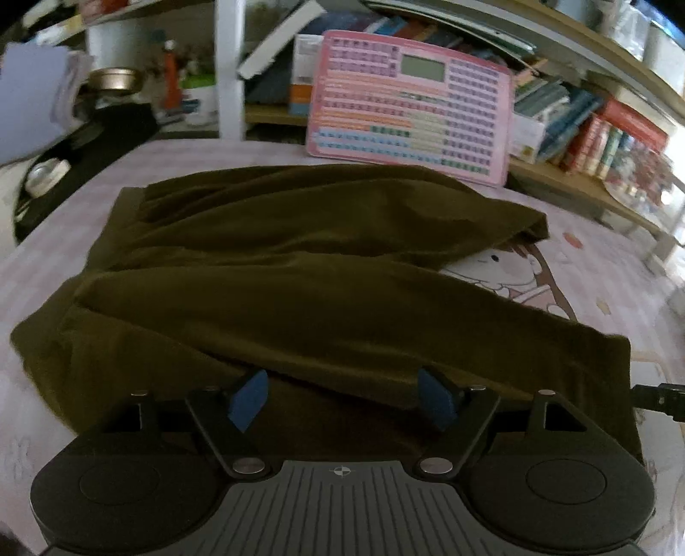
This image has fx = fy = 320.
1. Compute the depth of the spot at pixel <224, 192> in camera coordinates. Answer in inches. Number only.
11.6
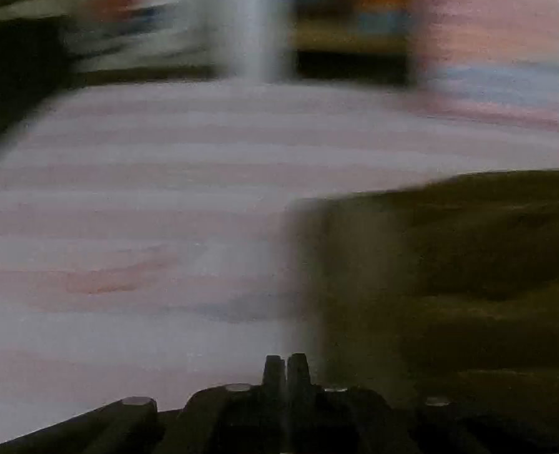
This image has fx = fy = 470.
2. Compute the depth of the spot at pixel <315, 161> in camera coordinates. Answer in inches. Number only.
11.7
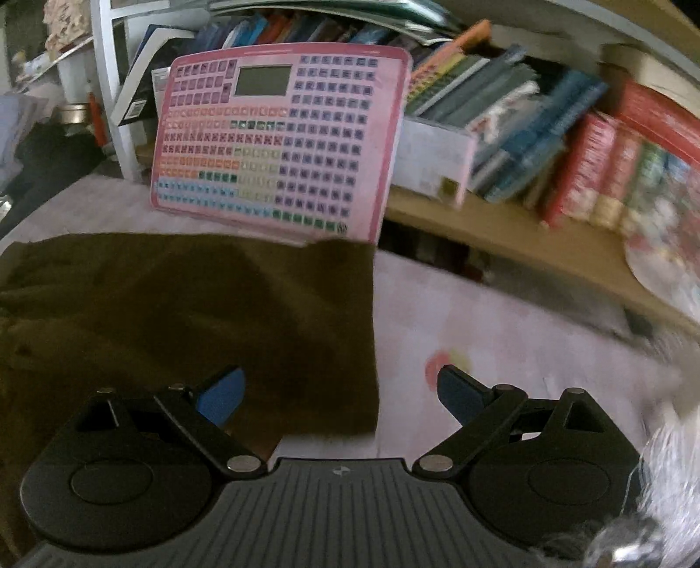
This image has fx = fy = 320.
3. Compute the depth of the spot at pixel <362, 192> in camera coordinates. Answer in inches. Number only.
11.9
